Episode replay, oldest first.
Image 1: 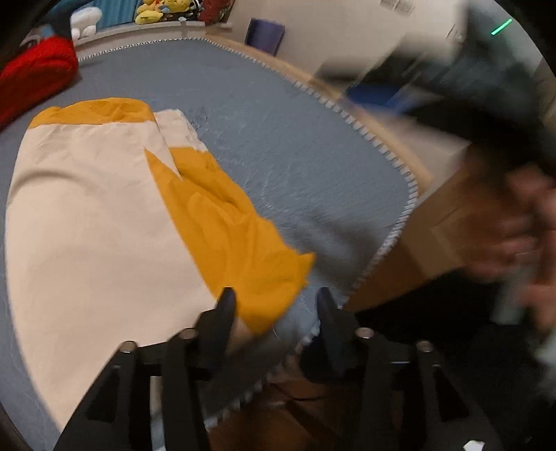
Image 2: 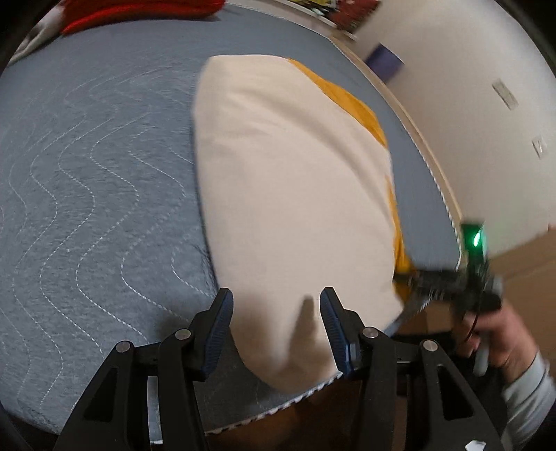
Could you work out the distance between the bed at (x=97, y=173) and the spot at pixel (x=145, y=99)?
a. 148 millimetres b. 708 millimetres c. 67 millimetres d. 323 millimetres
a
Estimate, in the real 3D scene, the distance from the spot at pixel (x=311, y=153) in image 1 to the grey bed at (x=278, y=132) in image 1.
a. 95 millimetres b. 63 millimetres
a
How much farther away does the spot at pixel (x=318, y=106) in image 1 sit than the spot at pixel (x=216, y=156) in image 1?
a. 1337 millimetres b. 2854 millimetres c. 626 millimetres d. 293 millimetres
d
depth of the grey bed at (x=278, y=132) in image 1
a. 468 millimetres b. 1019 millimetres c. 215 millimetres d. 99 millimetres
a
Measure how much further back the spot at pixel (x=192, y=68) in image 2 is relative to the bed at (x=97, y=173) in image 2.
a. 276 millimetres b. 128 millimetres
b
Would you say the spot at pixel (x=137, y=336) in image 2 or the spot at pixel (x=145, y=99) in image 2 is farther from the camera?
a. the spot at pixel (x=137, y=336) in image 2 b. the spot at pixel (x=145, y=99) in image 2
b
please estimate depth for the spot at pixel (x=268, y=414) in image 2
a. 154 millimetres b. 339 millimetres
a
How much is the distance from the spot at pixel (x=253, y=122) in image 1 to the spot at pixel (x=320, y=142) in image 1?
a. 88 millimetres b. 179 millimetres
b
